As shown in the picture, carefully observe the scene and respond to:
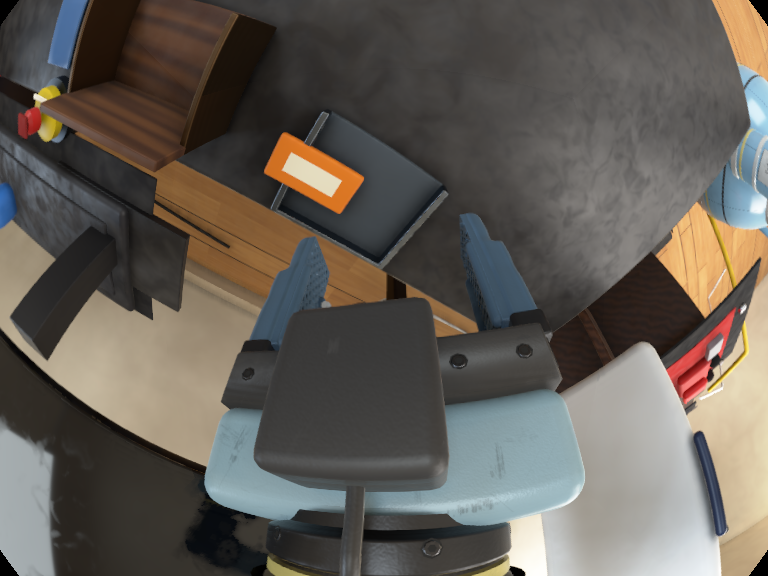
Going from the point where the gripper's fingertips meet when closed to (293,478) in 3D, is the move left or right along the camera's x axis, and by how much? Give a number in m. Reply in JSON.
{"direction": "left", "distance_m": 0.019}

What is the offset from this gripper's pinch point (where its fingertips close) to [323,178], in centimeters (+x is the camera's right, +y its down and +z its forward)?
(-6.2, -8.1, 9.5)

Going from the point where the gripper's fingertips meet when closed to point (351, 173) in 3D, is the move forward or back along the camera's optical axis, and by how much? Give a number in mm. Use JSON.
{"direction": "forward", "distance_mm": 92}

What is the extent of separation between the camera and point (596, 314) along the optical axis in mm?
663

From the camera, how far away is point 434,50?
0.607 feet

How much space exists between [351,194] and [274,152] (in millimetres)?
87

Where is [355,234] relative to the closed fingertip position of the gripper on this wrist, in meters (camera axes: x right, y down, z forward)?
(-0.036, -0.036, 0.156)

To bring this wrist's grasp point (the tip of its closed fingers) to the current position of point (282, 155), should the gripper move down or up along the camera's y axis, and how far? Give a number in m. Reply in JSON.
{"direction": "up", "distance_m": 0.102}

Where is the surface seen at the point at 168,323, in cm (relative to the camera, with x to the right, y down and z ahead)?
(-100.2, 16.5, 102.8)

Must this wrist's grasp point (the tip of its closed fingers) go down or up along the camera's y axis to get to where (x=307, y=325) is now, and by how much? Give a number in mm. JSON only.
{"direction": "down", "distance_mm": 32}

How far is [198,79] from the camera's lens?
0.182m

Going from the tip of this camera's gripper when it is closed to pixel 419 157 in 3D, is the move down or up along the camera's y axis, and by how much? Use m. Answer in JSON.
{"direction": "up", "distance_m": 0.107}

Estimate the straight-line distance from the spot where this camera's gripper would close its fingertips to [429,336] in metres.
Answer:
0.112

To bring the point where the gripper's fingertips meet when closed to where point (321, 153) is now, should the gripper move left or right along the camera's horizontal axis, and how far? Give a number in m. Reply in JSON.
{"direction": "left", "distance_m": 0.062}

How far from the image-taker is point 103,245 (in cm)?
26.1

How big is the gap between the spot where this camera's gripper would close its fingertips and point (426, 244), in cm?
18.1

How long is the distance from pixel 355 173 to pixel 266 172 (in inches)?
3.53

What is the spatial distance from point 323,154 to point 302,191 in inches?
1.74

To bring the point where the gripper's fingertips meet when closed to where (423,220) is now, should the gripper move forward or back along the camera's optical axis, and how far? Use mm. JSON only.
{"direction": "forward", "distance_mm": 127}

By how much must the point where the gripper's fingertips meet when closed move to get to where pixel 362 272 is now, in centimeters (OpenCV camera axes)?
(-10.2, -4.7, 112.6)
